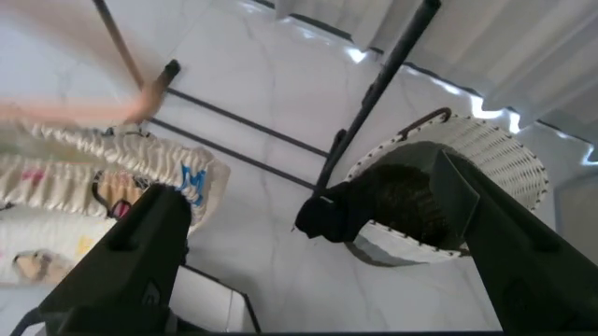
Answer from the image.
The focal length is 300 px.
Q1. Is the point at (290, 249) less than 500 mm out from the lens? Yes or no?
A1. No

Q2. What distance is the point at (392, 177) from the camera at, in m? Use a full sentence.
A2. Seen from the camera, the point at (392, 177) lies at a depth of 1.035 m.

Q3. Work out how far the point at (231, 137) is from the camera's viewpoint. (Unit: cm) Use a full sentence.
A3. The camera is separated from the point at (231, 137) by 113.1 cm.

